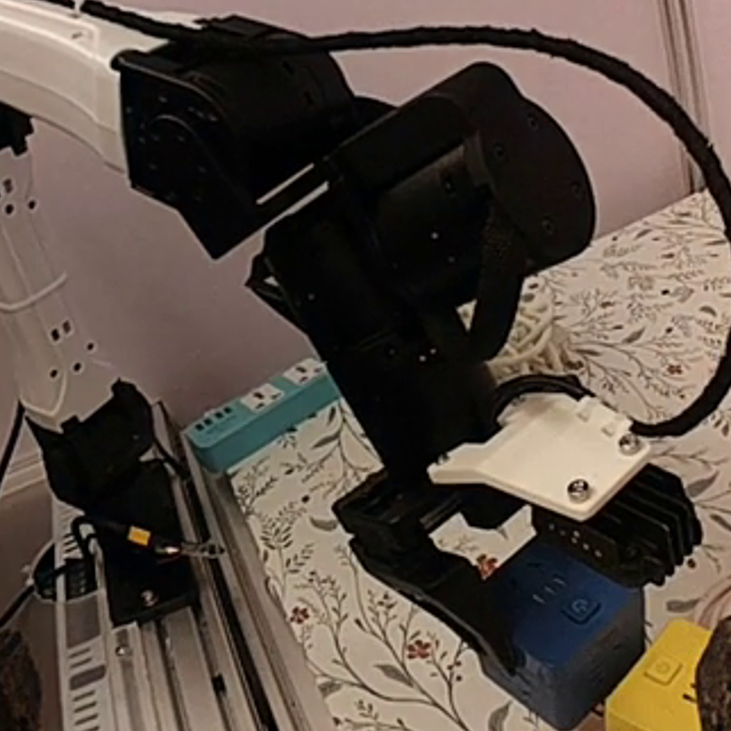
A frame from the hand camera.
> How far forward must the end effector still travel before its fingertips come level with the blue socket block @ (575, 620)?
Estimated 140 millimeters.
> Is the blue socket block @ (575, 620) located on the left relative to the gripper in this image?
no
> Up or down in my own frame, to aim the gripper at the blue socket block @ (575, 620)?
Shift down.
